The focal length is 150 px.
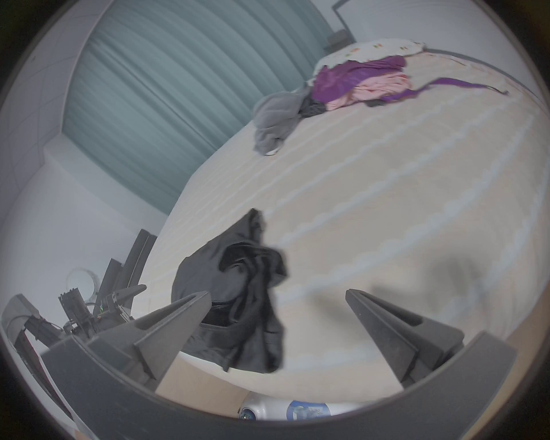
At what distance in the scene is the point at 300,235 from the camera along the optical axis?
20.0 cm

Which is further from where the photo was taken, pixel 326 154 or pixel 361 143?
pixel 326 154

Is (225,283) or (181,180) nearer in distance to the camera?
(225,283)

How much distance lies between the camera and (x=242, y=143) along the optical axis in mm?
730

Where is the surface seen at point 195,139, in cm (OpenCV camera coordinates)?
(-88.5, -90.3, 142.3)

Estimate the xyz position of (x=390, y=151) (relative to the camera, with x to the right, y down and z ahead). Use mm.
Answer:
(170, -102, 172)

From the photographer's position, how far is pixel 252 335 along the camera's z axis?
0.150 m

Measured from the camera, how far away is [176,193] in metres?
1.957

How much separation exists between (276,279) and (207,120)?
1722 mm

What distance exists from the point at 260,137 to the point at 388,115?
1.021 feet

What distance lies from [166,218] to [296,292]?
2.859 m

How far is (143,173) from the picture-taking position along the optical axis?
1.582 metres

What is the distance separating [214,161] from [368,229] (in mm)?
1086

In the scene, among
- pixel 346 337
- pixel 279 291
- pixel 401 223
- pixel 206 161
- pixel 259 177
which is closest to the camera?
pixel 346 337

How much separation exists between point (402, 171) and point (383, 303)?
0.172 meters

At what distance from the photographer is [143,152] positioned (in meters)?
1.381

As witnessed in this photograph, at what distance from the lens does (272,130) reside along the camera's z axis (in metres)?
0.385

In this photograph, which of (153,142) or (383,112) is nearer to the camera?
(383,112)

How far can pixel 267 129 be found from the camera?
0.373 metres

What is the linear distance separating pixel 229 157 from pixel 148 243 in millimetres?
2163

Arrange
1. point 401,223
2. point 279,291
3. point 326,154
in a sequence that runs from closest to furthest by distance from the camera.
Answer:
1. point 401,223
2. point 279,291
3. point 326,154

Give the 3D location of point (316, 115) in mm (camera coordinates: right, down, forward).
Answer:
(126, -319, 388)

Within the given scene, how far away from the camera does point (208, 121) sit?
4.247 ft
